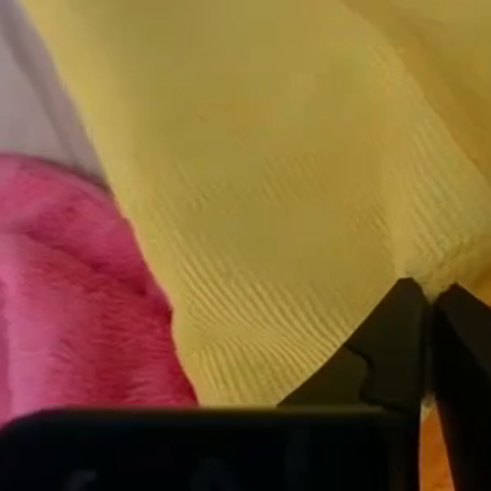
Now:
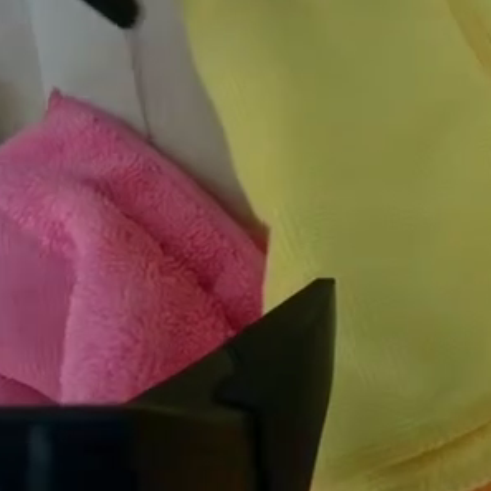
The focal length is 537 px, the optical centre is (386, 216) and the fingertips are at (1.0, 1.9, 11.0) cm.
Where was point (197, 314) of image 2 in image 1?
[133, 319]
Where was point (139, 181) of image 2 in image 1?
[68, 211]
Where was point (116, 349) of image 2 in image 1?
[46, 374]
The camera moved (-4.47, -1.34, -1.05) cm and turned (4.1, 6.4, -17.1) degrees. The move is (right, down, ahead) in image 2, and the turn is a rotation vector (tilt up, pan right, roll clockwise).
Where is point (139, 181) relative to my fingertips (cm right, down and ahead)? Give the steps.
Match in image 1: (68, 211)
Lens distortion: small
Corrected for the turn = (68, 211) rotated by (-4.1, -6.4, 17.1) degrees = (-5, 141)
Shift in x = -5 - 139 = -144 px
Pixels from centre = -5 - 386 = -391 px
Depth = (focal length · move right - pixels from centre · move ahead) / shift = (537 · (-4.47) - (-391) · (-1.05)) / (-144) = (-2400.39 - 410.55) / (-144) = -2810.94 / (-144) = 19.5 cm
Right of the camera = (x - centre x) · depth / focal length = (139 - 386) · 19.5 / 537 = -9.0 cm
Down from the camera = (y - centre y) · depth / focal length = (181 - 216) · 19.5 / 537 = -1.3 cm
Offset = (right, down, depth) - fingertips = (-9.0, -1.3, 19.5) - (1.0, 1.9, 11.0) = (-10.0, -3.2, 8.5) cm
If I closed now, would that point be between the fingertips? no
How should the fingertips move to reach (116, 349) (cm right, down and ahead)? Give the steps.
Match in image 1: (46, 374)
Lens distortion: small
Corrected for the turn = (46, 374) rotated by (-4.1, -6.4, 17.1) degrees = (-94, 303)
Shift in x = -94 - 116 = -210 px
Pixels from centre = -94 - 386 = -480 px
Depth = (focal length · move right - pixels from centre · move ahead) / shift = (537 · (-4.47) - (-480) · (-1.05)) / (-210) = (-2400.39 - 504) / (-210) = -2904.39 / (-210) = 13.8 cm
Right of the camera = (x - centre x) · depth / focal length = (116 - 386) · 13.8 / 537 = -6.9 cm
Down from the camera = (y - centre y) · depth / focal length = (349 - 216) · 13.8 / 537 = 3.4 cm
Offset = (right, down, depth) - fingertips = (-6.9, 3.4, 13.8) - (1.0, 1.9, 11.0) = (-7.9, 1.5, 2.8) cm
If I closed now, would that point be between the fingertips? no
